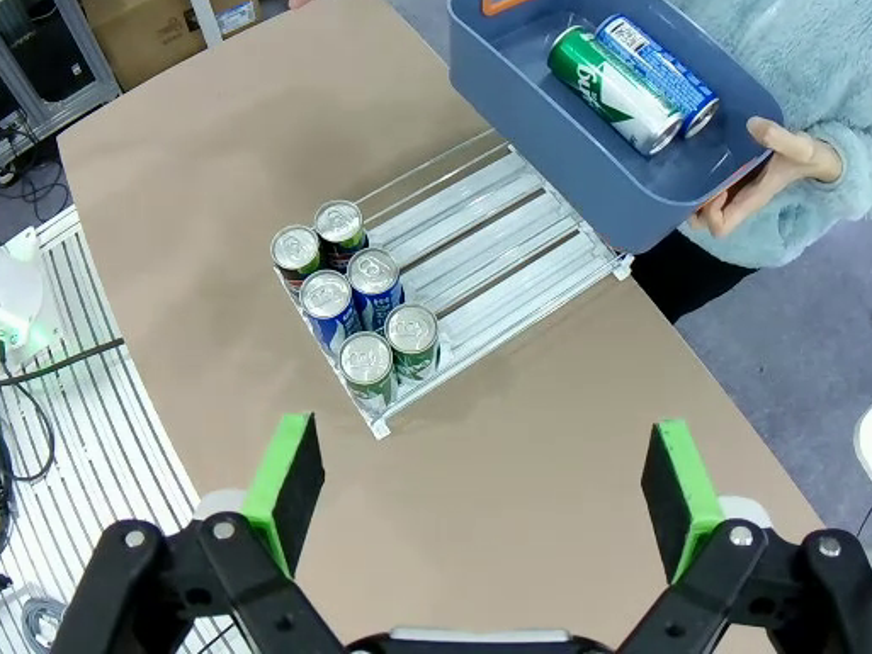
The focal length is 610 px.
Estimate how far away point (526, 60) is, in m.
0.575
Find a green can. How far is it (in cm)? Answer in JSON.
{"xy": [582, 63], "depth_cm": 52.5}
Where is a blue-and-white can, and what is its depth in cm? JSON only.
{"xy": [622, 38], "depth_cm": 53.5}
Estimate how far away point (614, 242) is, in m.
0.519
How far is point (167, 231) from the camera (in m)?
0.761
